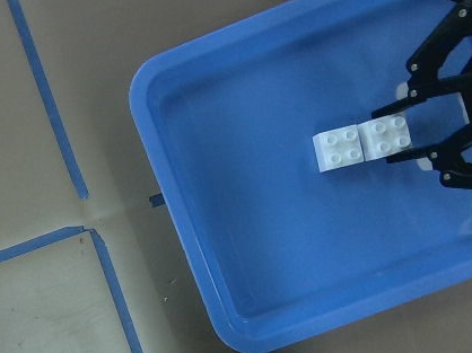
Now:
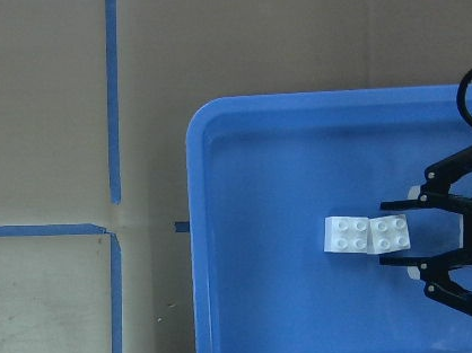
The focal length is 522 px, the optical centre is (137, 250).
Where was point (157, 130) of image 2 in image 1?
[101, 111]
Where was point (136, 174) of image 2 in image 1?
[94, 162]
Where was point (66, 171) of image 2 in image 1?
[25, 183]
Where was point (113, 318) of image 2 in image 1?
[119, 312]
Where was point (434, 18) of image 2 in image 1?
out of view
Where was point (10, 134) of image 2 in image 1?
out of view
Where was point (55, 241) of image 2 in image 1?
[38, 255]
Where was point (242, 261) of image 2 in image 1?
[228, 214]
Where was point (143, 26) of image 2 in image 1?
[53, 10]
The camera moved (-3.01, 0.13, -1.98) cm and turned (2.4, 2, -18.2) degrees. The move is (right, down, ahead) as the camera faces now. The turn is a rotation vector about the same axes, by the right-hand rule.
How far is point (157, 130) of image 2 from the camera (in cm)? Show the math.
In image 1: (101, 111)
Lens distortion: small
Without the rotation = (101, 111) rotated by (-2.4, -2, 18.2) degrees = (125, 127)
Parallax in x = 125 - 157 = -32 px
Pixels from centre = 125 - 137 = -12 px
Depth = (focal length * move right - pixels from centre * move ahead) / parallax = (522 * (-3.01) - (-12) * (-1.98)) / (-32) = (-1571.22 - 23.76) / (-32) = -1594.98 / (-32) = 49.8 cm
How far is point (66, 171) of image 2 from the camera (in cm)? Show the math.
In image 1: (25, 183)
Lens distortion: small
Without the rotation = (25, 183) rotated by (-2.4, -2, 18.2) degrees = (30, 170)
Parallax in x = 30 - 66 = -36 px
Pixels from centre = 30 - 137 = -107 px
Depth = (focal length * move right - pixels from centre * move ahead) / parallax = (522 * (-3.01) - (-107) * (-1.98)) / (-36) = (-1571.22 - 211.86) / (-36) = -1783.08 / (-36) = 49.5 cm
